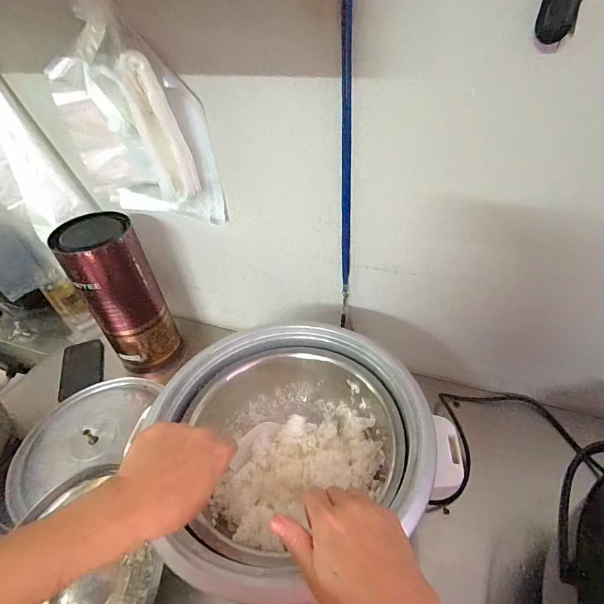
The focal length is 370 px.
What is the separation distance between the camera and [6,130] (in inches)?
28.84

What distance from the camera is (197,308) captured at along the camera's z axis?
2.926 ft

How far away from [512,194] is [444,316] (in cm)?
25.2

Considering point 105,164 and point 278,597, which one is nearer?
point 278,597

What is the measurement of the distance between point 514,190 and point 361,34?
31.2cm

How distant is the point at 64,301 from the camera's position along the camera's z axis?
0.993m

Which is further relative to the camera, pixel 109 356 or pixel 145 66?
pixel 109 356

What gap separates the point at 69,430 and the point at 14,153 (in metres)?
0.539

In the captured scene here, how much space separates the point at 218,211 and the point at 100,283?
0.805 feet

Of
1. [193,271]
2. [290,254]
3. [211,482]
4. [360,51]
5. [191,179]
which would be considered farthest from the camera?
[193,271]

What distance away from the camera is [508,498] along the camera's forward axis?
0.643 metres

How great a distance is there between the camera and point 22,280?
902mm

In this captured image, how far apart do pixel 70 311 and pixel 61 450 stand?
1.479ft

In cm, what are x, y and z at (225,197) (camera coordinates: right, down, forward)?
(-13.6, -18.4, 68.0)

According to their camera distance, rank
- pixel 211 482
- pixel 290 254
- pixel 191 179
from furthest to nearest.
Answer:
pixel 290 254 → pixel 191 179 → pixel 211 482

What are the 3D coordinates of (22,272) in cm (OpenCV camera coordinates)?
(-64.9, -6.7, 89.8)

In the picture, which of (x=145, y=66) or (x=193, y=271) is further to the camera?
(x=193, y=271)

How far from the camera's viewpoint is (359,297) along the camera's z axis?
2.301 ft

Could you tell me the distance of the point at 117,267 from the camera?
0.678m

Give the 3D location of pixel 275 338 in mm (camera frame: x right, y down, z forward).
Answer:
(-37, 53, 534)

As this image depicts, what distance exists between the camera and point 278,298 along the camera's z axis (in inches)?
31.46

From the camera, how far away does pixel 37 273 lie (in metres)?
0.924

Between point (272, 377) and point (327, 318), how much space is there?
23.5cm
